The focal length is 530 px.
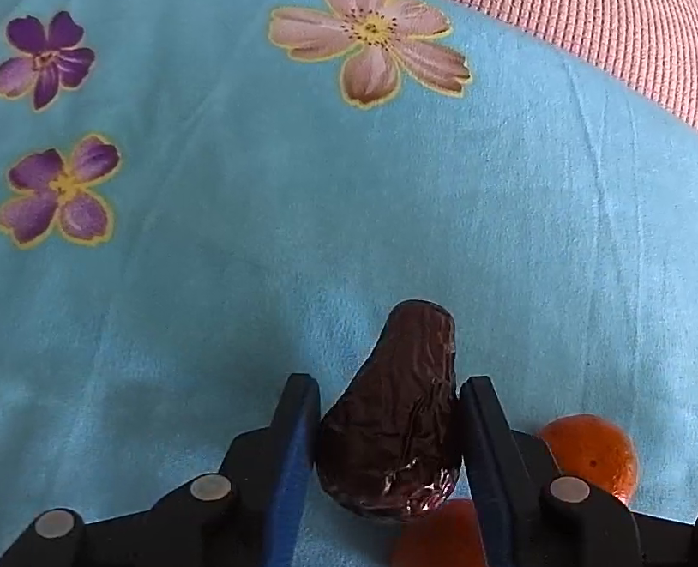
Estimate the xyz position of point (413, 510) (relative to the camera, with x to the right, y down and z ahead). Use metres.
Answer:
(0.013, 0.049, 0.105)

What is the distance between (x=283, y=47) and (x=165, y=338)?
0.123 m

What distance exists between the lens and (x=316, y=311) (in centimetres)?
15.5

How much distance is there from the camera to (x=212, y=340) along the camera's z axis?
14.4 centimetres

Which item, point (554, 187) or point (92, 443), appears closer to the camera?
point (92, 443)

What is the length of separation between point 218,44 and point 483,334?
0.146m

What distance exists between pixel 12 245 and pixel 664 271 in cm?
24.9

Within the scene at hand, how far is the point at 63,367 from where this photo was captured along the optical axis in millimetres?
128

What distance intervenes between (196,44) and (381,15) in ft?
0.281

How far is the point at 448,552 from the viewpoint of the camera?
11.5 centimetres

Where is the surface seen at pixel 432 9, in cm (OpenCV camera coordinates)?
(3.9, -13.2, 22.7)

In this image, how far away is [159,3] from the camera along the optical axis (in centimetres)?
18.6

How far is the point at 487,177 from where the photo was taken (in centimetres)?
19.4

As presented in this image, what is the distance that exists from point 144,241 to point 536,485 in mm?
124

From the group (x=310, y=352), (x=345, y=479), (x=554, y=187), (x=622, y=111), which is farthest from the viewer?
(x=622, y=111)

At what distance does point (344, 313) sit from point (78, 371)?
79 mm

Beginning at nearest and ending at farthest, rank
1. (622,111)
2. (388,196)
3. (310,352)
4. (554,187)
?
(310,352), (388,196), (554,187), (622,111)

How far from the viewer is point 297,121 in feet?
0.593

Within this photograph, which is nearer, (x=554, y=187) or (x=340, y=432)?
(x=340, y=432)

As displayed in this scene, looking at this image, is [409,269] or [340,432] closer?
[340,432]

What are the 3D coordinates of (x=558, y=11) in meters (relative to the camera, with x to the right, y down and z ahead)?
(0.140, -0.182, 0.300)

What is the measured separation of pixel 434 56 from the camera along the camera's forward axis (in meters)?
0.214

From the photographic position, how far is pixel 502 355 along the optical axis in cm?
16.6
